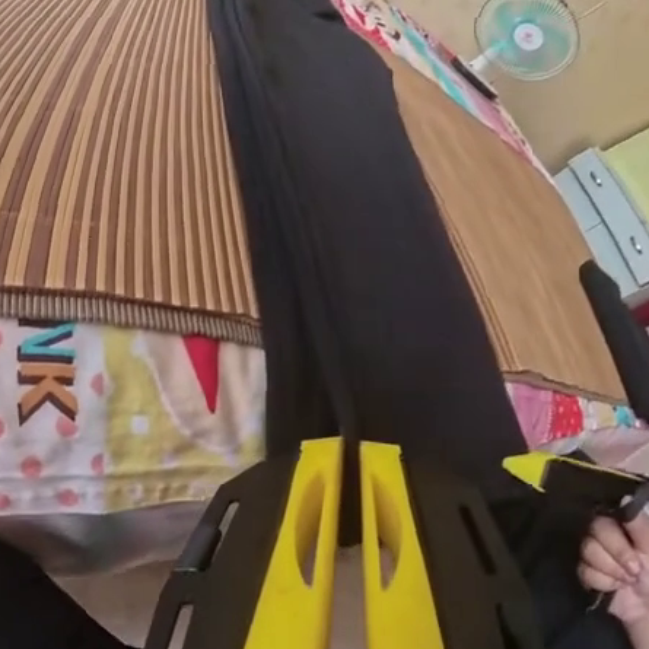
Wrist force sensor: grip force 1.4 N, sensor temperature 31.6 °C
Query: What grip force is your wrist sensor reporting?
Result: My wrist sensor is reporting a grip force of 1.4 N.
Query: Looking at this photo, would you say the cabinet at 620,223 is nearer to the camera than the spot at pixel 473,161?
Result: No
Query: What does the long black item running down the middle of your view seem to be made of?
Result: It seems to be made of soft fabric.
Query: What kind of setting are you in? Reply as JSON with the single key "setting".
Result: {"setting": "indoor room in a home"}
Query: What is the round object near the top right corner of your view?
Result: An electric fan
